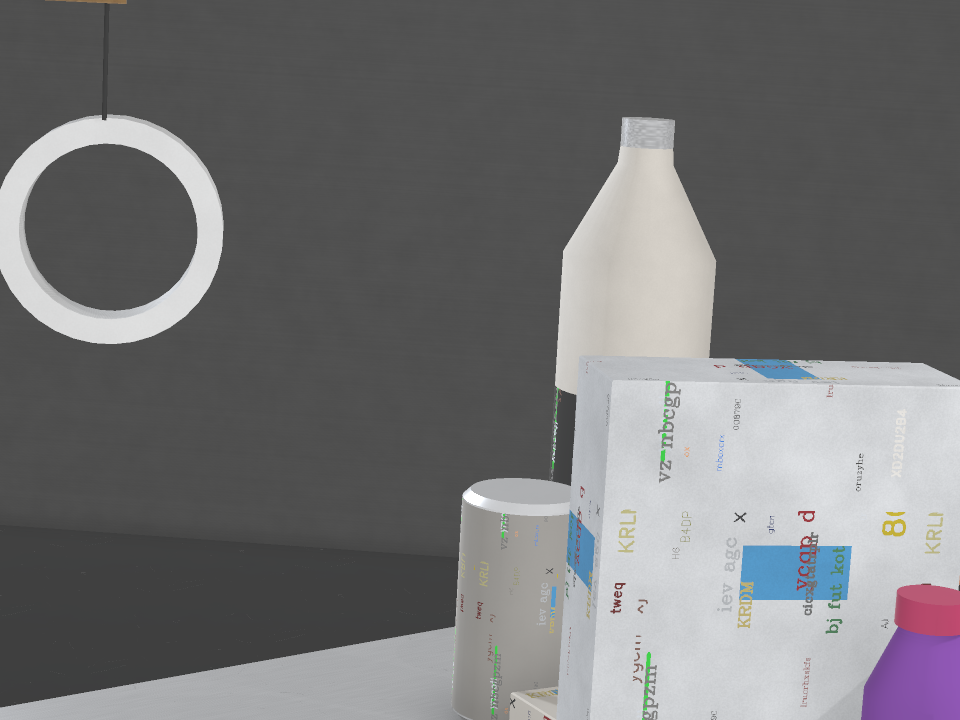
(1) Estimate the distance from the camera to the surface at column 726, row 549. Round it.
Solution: Roughly 35 inches.
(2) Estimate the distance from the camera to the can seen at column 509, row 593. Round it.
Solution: Its depth is about 42 inches.
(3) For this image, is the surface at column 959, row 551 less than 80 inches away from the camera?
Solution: Yep.
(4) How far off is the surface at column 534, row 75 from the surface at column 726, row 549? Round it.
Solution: They're about 124 inches apart.
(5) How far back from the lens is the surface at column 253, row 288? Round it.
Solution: It's roughly 161 inches from the lens.
